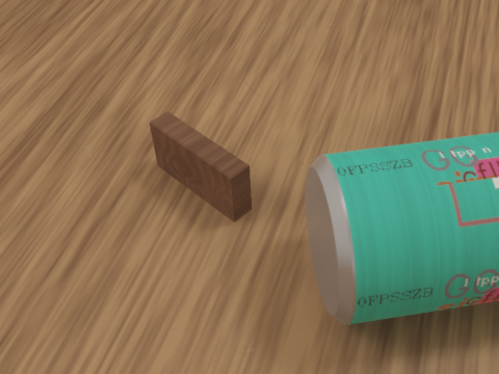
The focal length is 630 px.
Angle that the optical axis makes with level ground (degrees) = 46 deg
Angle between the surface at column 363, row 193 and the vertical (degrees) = 77 deg
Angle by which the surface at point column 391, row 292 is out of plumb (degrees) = 11 deg
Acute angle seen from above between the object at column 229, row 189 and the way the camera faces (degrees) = 43 deg
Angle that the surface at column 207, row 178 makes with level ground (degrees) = 90 deg
